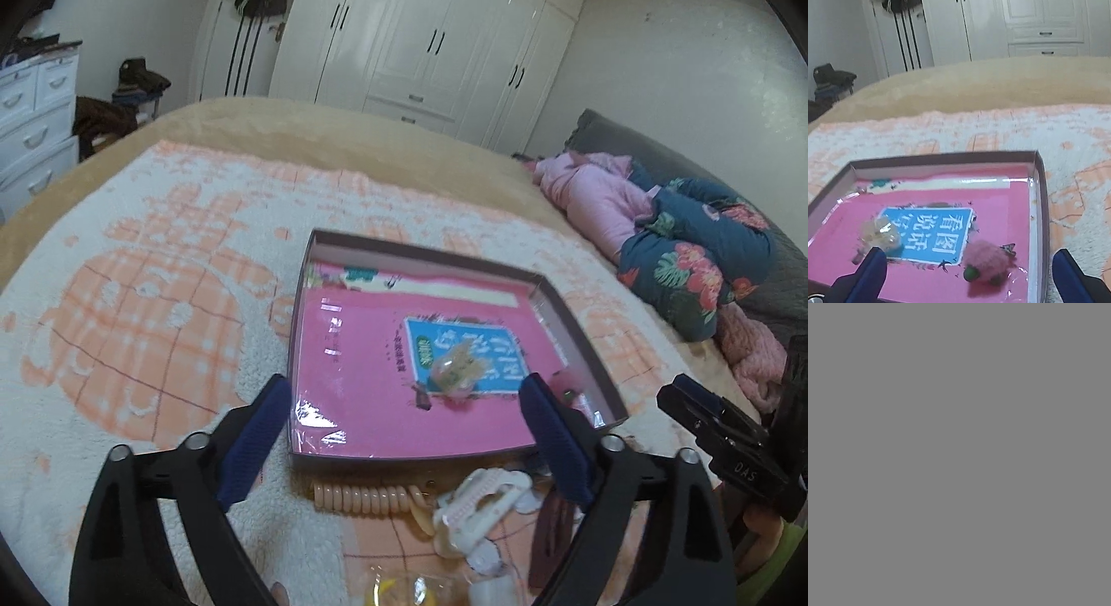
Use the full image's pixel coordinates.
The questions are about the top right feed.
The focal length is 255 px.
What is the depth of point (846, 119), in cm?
77.5
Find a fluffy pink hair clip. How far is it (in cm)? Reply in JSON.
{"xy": [986, 265], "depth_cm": 20.2}
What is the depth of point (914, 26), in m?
2.694
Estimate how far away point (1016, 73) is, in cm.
100.2
